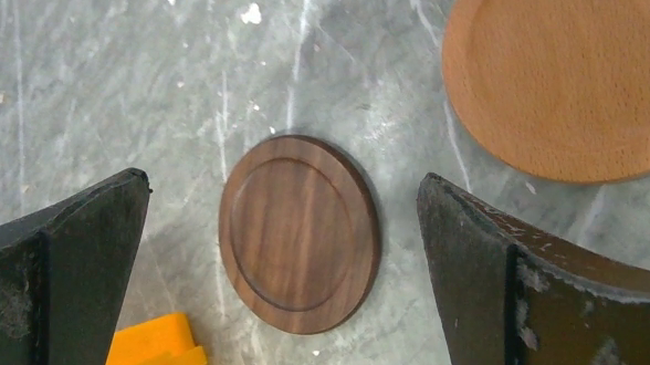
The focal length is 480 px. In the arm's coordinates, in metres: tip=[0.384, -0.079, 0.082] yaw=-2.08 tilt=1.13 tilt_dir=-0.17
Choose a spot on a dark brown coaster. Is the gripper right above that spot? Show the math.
Dark brown coaster: at (300, 233)
Going straight down, the gripper lands at: (376, 180)
Error right in the picture ~ -0.036 m
Error up in the picture ~ -0.024 m
Picture right, in the arm's axes = (cos(yaw), sin(yaw)) = (cos(-2.08), sin(-2.08)) = (-0.487, -0.873)
Picture up, in the arm's axes = (-sin(yaw), cos(yaw)) = (0.873, -0.487)
Move = error right * picture right + error up * picture up = -0.036 * (-0.487, -0.873) + (-0.024) * (0.873, -0.487) = (-0.003, 0.043) m
Target = tip + move = (0.384, -0.079) + (-0.003, 0.043) = (0.381, -0.036) m
Distance to move = sqrt((-0.003)**2 + 0.043**2) = 0.043 m
Lined up (within 0.02 m)? 0.043 >= 0.02, so no
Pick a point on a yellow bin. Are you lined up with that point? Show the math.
Yellow bin: at (159, 356)
Going straight down, the gripper lands at: (376, 180)
Error right in the picture ~ -0.104 m
Error up in the picture ~ -0.086 m
Picture right, in the arm's axes = (cos(yaw), sin(yaw)) = (cos(-2.08), sin(-2.08)) = (-0.487, -0.873)
Picture up, in the arm's axes = (-sin(yaw), cos(yaw)) = (0.873, -0.487)
Move = error right * picture right + error up * picture up = -0.104 * (-0.487, -0.873) + (-0.086) * (0.873, -0.487) = (-0.024, 0.133) m
Target = tip + move = (0.384, -0.079) + (-0.024, 0.133) = (0.360, 0.054) m
Distance to move = sqrt((-0.024)**2 + 0.133**2) = 0.135 m
Lined up (within 0.02 m)? 0.135 >= 0.02, so no
